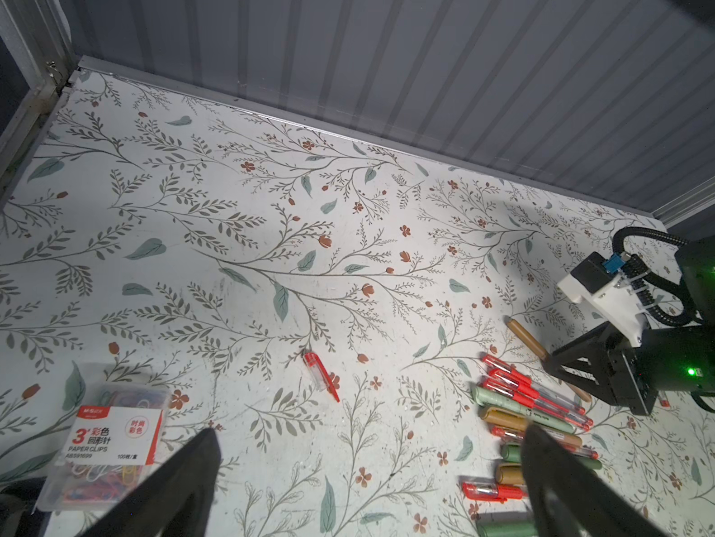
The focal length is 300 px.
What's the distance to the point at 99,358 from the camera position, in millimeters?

245mm

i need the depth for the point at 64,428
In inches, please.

8.7in

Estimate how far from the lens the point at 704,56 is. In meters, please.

0.428m

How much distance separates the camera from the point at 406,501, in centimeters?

26.7cm

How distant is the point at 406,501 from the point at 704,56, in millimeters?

691mm

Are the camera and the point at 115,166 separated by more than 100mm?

yes

